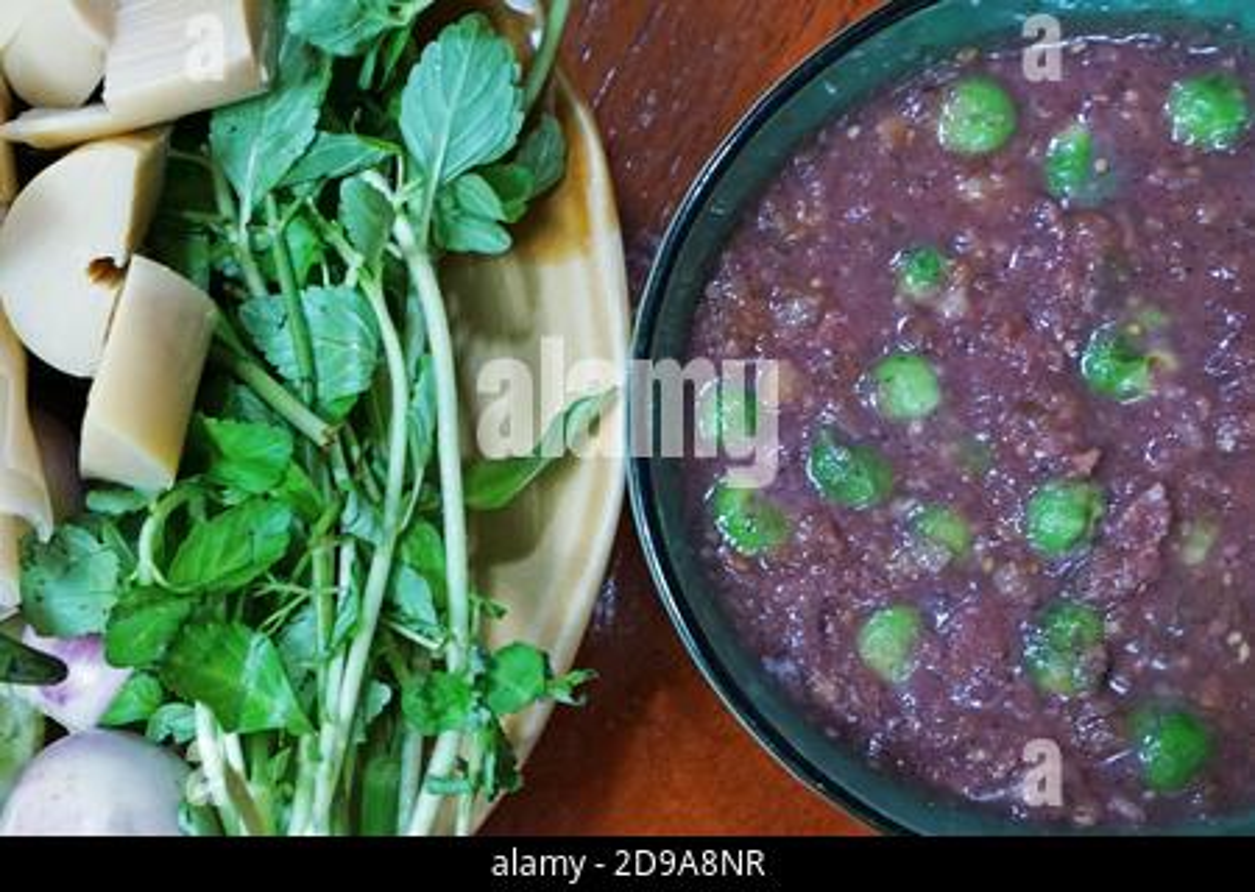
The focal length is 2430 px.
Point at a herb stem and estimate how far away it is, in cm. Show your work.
Pixel: (450, 500)
Edges: (405, 221), (433, 823)
Size in pixels = sqrt((433 - 405)**2 + (823 - 221)**2) = 603 px
Actual size ~ 9.9 cm
Depth = focal length * actual size / size in pixels = 2430 * 9.9 / 603 = 39.9 cm
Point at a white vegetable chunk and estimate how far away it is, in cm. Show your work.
Pixel: (146, 380)
Edges: (124, 483), (171, 271)
Size in pixels = sqrt((171 - 124)**2 + (483 - 271)**2) = 217 px
Actual size ~ 3.4 cm
Depth = focal length * actual size / size in pixels = 2430 * 3.4 / 217 = 38.1 cm
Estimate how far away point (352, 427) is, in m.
0.411
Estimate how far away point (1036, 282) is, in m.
0.409
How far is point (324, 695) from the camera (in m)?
0.392
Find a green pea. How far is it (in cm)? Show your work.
Pixel: (1066, 650)
Edges: (1063, 695), (1069, 603)
Size in pixels = sqrt((1069 - 1063)**2 + (695 - 603)**2) = 92 px
Actual size ~ 1.5 cm
Depth = focal length * actual size / size in pixels = 2430 * 1.5 / 92 = 39.6 cm
